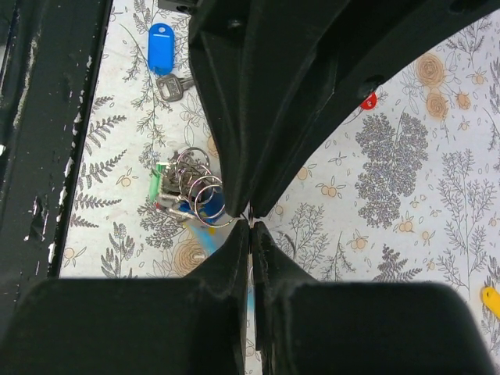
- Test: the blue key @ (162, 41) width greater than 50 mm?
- no
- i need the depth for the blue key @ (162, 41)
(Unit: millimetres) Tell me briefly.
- I'd say 268 mm.
